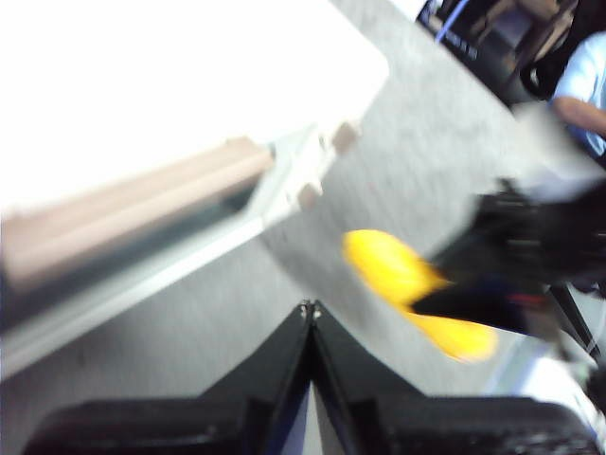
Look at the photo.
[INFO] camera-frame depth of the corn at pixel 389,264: 0.300 meters
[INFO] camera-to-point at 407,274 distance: 0.293 meters
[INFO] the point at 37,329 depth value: 0.265 meters
